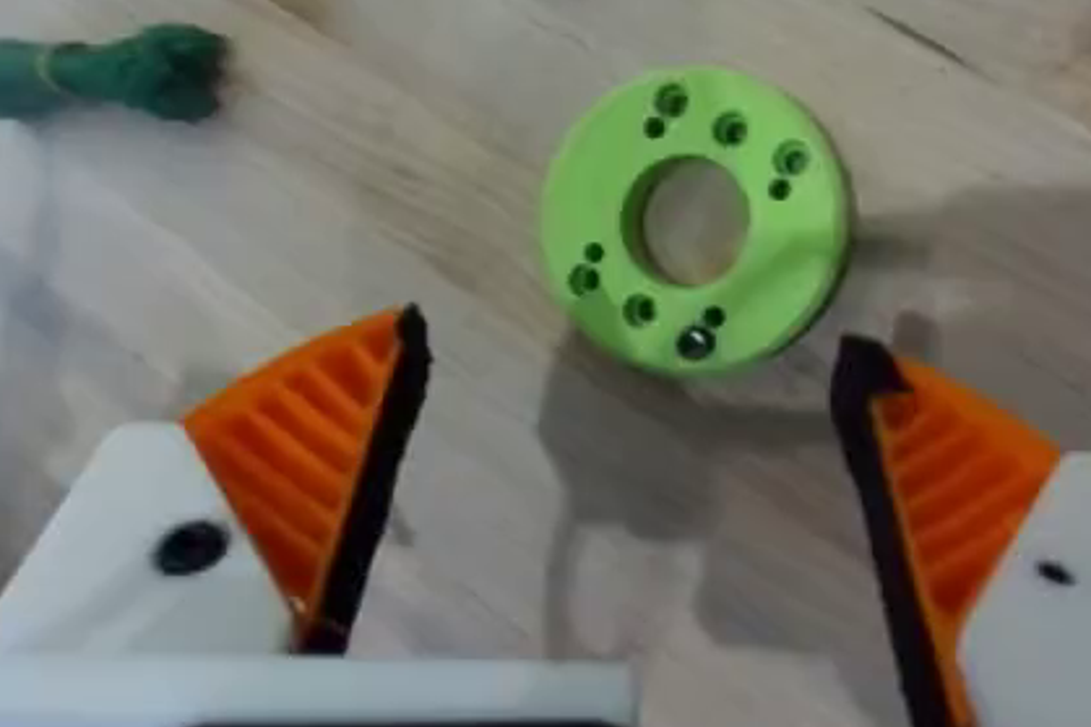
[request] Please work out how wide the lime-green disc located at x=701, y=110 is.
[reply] About 8.8 cm
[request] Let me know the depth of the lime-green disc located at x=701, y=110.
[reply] About 26.7 cm
